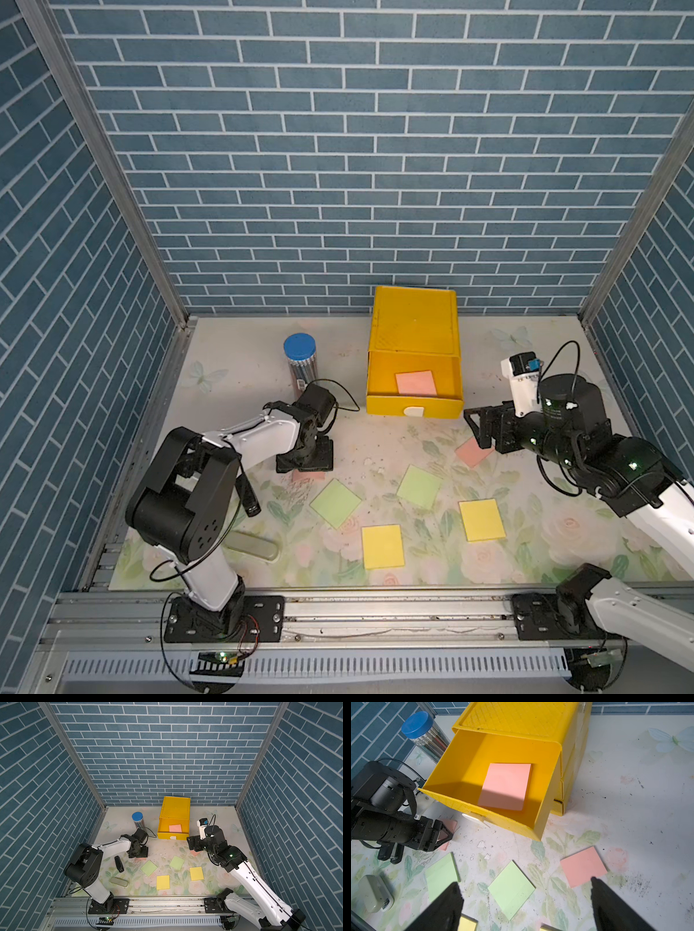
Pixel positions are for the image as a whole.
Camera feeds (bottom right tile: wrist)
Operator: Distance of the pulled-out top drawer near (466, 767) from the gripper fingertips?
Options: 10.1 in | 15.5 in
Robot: 10.1 in
